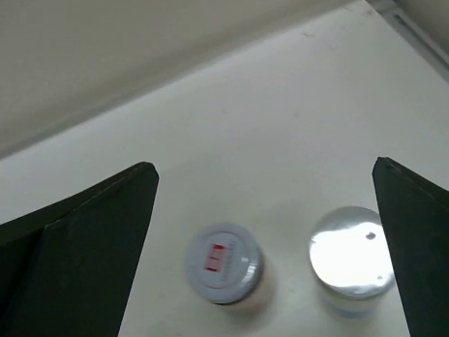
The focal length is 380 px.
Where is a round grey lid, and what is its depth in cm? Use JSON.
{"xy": [224, 256], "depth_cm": 30.2}
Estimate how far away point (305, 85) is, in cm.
50.7
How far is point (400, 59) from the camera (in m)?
0.508
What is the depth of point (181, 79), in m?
0.544
